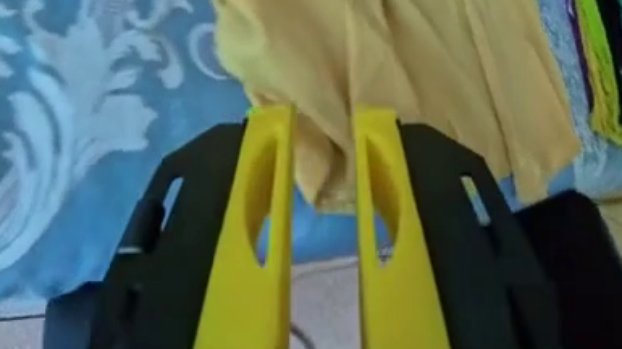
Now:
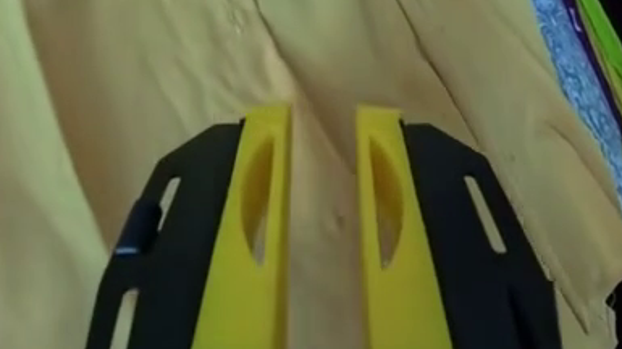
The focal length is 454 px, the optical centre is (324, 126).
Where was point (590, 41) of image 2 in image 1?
[579, 23]
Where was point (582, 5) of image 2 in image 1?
out of view
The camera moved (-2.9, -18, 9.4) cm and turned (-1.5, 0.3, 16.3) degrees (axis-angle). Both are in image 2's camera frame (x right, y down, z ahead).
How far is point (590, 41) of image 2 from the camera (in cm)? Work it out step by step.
Same point in image 1: (579, 23)
Lens distortion: too large to triangulate
Depth by eye ≈ 57.6 cm
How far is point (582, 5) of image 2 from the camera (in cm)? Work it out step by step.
Same point in image 1: out of view, so can't triangulate
Depth by eye ≈ 57.8 cm
